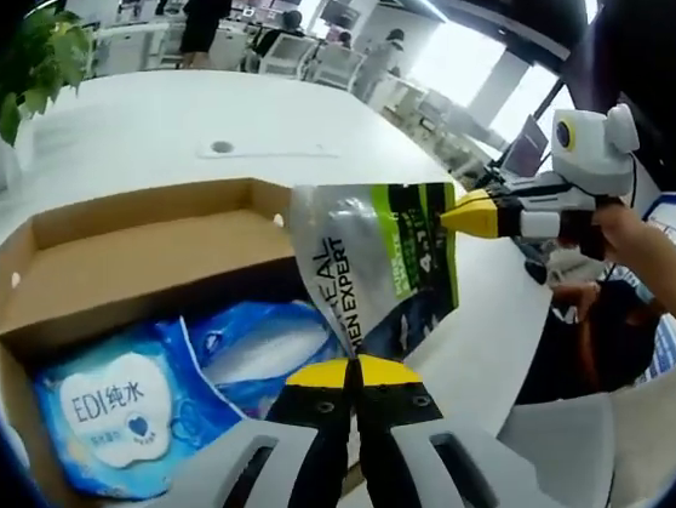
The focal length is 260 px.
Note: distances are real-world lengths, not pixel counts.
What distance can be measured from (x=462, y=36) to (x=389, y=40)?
2.576 metres

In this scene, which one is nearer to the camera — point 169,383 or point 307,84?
point 169,383

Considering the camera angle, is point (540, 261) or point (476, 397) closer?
point (476, 397)

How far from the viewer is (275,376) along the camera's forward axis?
0.162 m

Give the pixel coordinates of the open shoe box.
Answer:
[115, 246]

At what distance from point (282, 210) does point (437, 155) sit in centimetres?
260.7

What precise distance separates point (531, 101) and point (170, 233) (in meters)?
5.254

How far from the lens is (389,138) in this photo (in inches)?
29.60

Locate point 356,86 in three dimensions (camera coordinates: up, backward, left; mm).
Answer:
(2304, -2989, -226)

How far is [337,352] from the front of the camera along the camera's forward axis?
7.46 inches

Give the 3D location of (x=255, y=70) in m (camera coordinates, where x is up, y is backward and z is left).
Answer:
(1.799, -1.975, 0.865)

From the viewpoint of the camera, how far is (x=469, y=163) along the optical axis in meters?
2.105

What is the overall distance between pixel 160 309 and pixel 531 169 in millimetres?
1174

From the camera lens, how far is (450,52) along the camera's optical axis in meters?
3.633

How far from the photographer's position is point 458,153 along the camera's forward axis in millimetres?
2202

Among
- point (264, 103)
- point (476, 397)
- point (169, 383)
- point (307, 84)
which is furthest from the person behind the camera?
point (307, 84)

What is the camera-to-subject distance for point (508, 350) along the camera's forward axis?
0.340m

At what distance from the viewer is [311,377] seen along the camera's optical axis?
0.087m

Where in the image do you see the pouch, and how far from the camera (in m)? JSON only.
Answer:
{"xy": [376, 272], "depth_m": 0.145}
